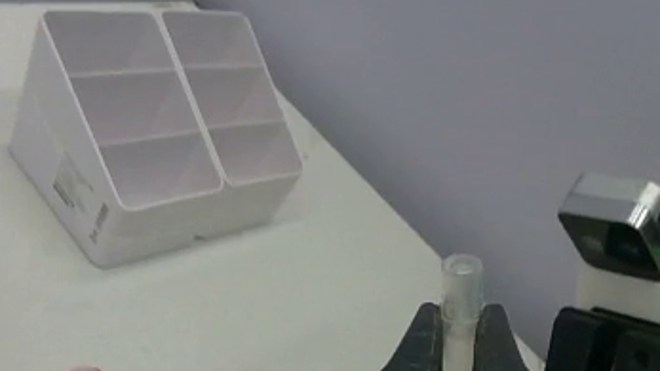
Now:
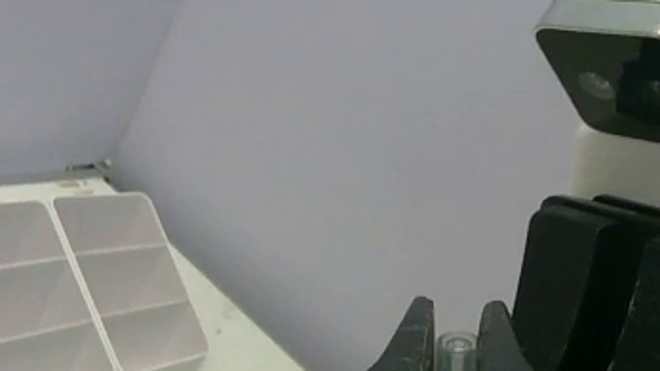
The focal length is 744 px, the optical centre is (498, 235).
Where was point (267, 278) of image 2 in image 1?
[348, 112]
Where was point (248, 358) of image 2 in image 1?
[334, 183]
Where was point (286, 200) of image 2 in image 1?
[370, 35]
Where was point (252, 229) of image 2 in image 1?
[335, 62]
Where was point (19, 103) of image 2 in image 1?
out of view
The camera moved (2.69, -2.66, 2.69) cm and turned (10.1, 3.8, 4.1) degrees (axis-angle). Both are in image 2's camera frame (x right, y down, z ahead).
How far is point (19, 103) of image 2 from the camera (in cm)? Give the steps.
Match in image 1: out of view, so can't triangulate
Estimated depth ≈ 78.5 cm
